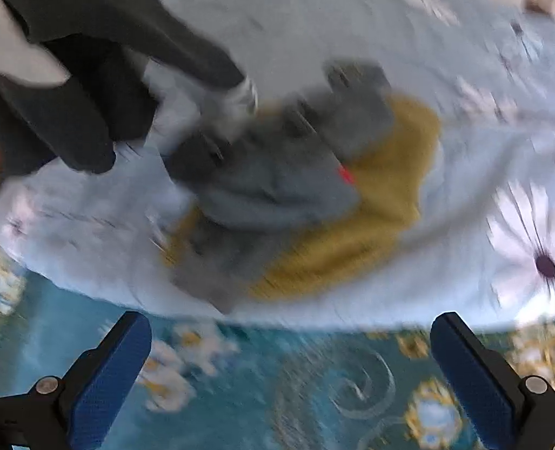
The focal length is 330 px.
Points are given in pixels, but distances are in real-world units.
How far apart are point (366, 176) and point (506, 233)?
0.207 m

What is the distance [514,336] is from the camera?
33.6 cm

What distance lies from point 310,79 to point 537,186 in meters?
0.462

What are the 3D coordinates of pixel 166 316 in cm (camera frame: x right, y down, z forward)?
(-16.1, 13.2, 44.9)

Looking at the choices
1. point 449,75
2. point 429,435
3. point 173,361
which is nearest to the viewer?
point 429,435

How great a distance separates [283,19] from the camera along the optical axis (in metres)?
0.743

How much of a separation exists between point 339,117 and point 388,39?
478 mm

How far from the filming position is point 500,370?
7.3 centimetres

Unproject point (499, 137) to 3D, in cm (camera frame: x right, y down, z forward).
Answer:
(36.8, -14.4, 44.8)

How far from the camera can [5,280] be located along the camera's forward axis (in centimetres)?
59.2

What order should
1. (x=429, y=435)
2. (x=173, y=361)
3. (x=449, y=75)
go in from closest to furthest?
(x=429, y=435) < (x=173, y=361) < (x=449, y=75)

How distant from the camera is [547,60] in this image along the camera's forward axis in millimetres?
574

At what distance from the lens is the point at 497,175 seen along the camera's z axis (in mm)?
411

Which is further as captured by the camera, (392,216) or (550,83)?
(550,83)

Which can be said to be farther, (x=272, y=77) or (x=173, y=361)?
(x=272, y=77)

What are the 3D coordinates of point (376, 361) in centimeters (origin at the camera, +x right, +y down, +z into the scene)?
(12.0, 16.8, 37.0)

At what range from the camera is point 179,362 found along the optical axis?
41.6cm

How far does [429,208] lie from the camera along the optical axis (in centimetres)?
42.0

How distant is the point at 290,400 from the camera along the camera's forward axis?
0.365 metres

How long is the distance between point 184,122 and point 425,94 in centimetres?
47.1

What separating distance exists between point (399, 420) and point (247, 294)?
240 millimetres

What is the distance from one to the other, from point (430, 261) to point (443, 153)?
19.4 cm

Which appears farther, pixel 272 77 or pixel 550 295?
pixel 272 77
